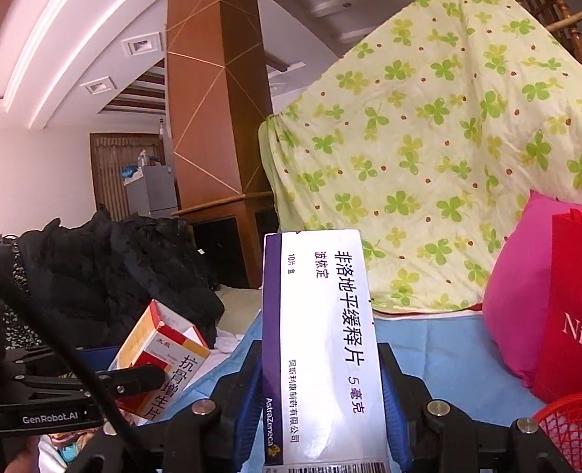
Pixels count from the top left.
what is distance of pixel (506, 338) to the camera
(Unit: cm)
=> 48.9
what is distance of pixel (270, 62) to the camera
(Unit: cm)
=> 367.0
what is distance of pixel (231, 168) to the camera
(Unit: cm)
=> 123.7
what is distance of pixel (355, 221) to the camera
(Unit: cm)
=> 117.0
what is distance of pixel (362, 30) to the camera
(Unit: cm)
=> 333.7
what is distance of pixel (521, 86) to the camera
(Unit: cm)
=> 61.4
